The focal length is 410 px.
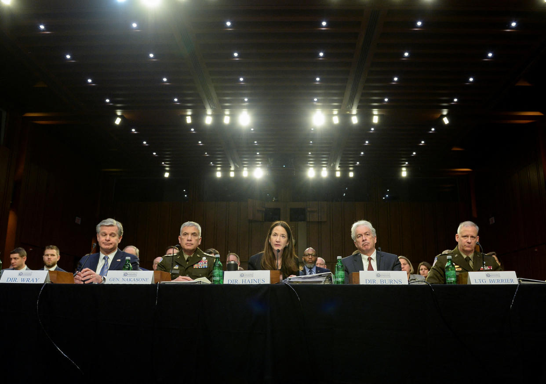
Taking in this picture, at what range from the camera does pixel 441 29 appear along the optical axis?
5.93m

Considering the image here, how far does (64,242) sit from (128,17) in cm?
685

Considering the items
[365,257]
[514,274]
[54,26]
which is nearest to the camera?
[514,274]

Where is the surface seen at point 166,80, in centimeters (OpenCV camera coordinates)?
(-191, -201, 730)

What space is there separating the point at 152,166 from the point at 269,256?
9447 mm

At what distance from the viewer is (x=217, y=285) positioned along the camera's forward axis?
2143 millimetres

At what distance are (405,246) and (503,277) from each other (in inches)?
405

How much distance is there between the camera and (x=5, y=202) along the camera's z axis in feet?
27.8

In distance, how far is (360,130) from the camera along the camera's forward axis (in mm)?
9305

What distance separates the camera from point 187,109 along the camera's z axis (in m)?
8.37

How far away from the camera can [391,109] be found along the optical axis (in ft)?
27.3

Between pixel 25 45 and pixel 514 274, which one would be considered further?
pixel 25 45

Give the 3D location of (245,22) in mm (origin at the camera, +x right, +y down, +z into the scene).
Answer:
(-406, -2476, 5914)

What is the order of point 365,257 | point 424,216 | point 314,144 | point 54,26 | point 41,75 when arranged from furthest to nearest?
point 424,216, point 314,144, point 41,75, point 54,26, point 365,257

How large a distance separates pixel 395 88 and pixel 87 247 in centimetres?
940

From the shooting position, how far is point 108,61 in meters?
6.73

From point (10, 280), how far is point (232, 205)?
10097mm

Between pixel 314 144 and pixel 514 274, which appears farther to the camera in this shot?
pixel 314 144

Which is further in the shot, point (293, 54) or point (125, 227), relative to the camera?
point (125, 227)

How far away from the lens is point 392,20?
18.9 feet

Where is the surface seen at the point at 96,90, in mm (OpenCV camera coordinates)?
(-3328, -1919, 7680)

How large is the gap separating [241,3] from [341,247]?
8352 mm

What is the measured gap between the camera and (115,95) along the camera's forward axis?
26.1ft
